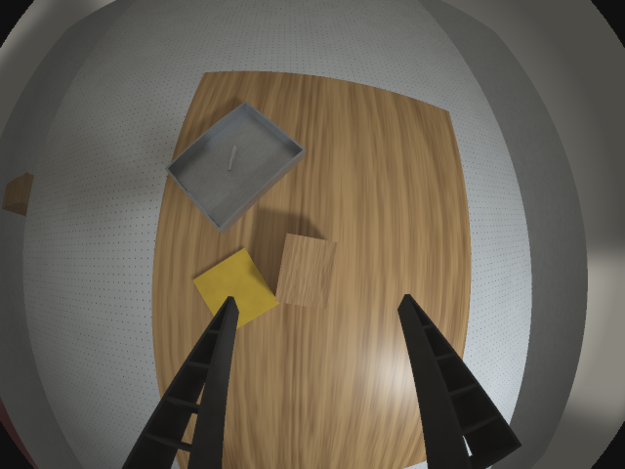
If I'm looking through this camera, how far away is the tray at pixel (248, 164)?

The camera is 10.0 in from the tray at pixel (248, 164).

Depth of the block at pixel (307, 272) from the viewer?

8.5 in or so.

I wonder if the surface at (301, 0) is further away from the camera than the surface at (291, 219).

yes

distance from camera to the tile at pixel (238, 284)?

Maybe 9.1 in.

From this vantage point, how far off is the surface at (148, 327)?

That's 8.3 in.

In this picture, how far from the camera is the surface at (144, 68)?

10.2 in or so.

Distance, the tile at pixel (238, 284) to the surface at (148, 327)?

Approximately 5.4 in.

